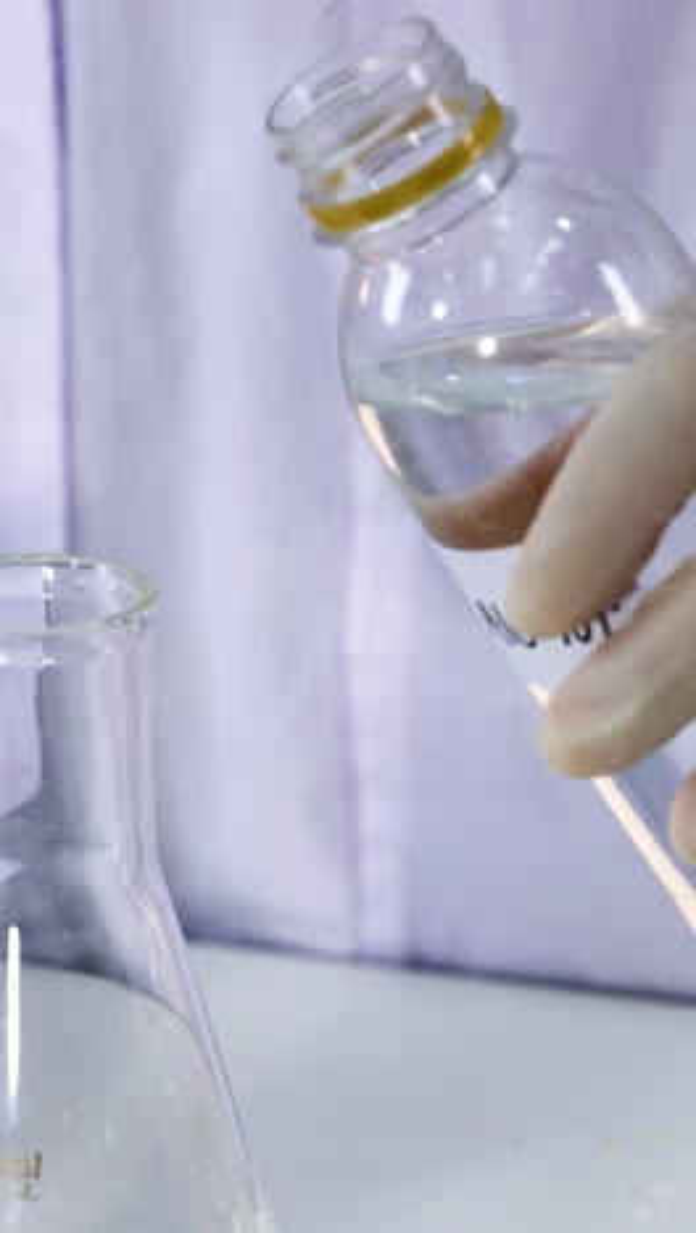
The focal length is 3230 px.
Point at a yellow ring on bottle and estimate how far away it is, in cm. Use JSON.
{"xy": [417, 180], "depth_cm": 45.6}
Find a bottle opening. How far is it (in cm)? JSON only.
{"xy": [383, 127], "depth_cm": 45.6}
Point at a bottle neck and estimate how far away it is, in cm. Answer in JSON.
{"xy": [436, 209], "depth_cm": 47.7}
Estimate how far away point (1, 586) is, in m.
0.51
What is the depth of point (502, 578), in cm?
49.0
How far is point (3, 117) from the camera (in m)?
0.65
